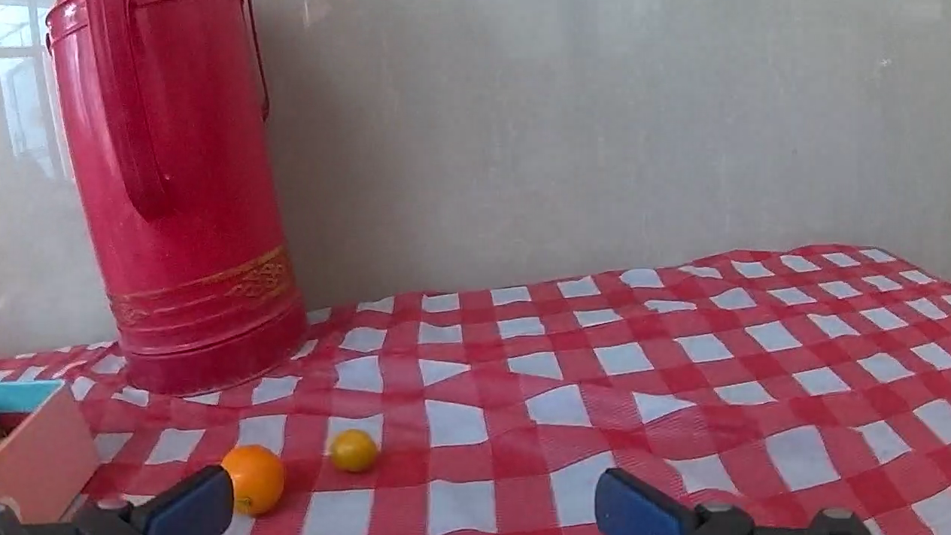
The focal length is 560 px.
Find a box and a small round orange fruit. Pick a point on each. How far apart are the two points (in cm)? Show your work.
Box: pixel (43, 466), depth ≈ 24.0 cm
Small round orange fruit: pixel (256, 472), depth ≈ 23.8 cm
Offset in the image plane ≈ 12.3 cm
Depth offset = 24.0 - 23.8 = 0.2 cm
Straight-line distance = sqrt(offset in the image plane^2 + depth offset^2) = sqrt(12.3^2 + 0.2^2) = 12.3 cm
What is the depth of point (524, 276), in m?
0.48
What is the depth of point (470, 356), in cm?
35.3
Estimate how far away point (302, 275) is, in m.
0.49
